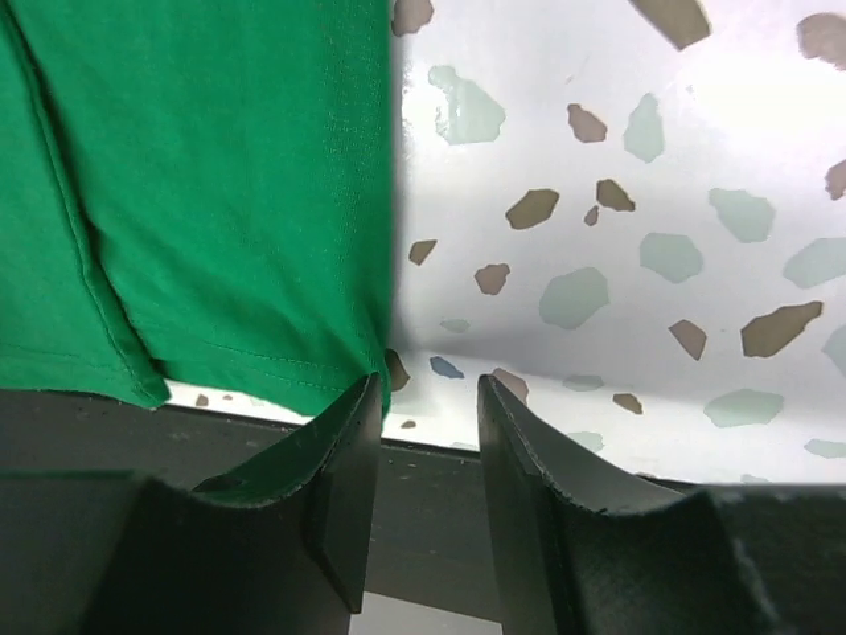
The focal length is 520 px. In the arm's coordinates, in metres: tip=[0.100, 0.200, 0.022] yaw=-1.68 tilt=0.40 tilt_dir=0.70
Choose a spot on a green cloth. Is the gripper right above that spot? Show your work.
Green cloth: pixel (194, 158)
Going straight down, the gripper lands at: (444, 354)
Offset right in the image ≈ -0.068 m
Offset up in the image ≈ 0.058 m
Image right, in the arm's axes = (cos(yaw), sin(yaw)) = (cos(-1.68), sin(-1.68)) = (-0.109, -0.994)
Image up, in the arm's axes = (-sin(yaw), cos(yaw)) = (0.994, -0.109)
Move = offset right × image right + offset up × image up = -0.068 × (-0.109, -0.994) + 0.058 × (0.994, -0.109) = (0.065, 0.061) m
New position = tip + move = (0.100, 0.200) + (0.065, 0.061) = (0.165, 0.261) m
Length of the move = √(0.065² + 0.061²) = 0.089 m
Lined up (within 0.02 m)? 0.089 ≥ 0.02, so no
